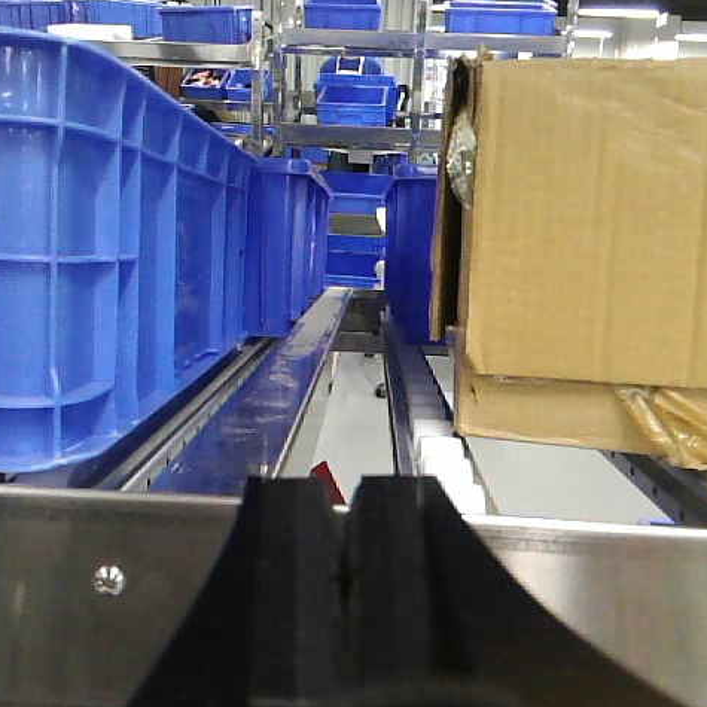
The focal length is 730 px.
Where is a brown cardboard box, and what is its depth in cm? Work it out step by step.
Pixel: (624, 235)
Edges: (631, 60), (631, 451)
Apparent size = 451 − 60 = 391 px
Real size ≈ 19.4 cm
Depth = focal length × real size / apparent size = 730 × 19.4 / 391 = 36.2 cm
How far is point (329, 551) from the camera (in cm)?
9.6
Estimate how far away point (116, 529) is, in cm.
21.2
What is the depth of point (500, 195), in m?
0.369
